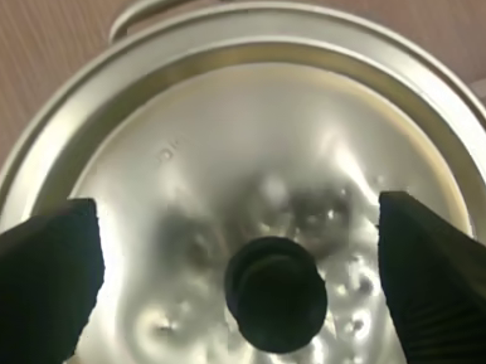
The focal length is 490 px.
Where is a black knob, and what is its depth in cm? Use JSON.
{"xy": [276, 291], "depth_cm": 13.2}
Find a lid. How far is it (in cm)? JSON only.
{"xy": [231, 126], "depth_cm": 15.7}
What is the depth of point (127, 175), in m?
0.155
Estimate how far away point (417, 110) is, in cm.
16.1
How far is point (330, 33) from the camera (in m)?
0.154
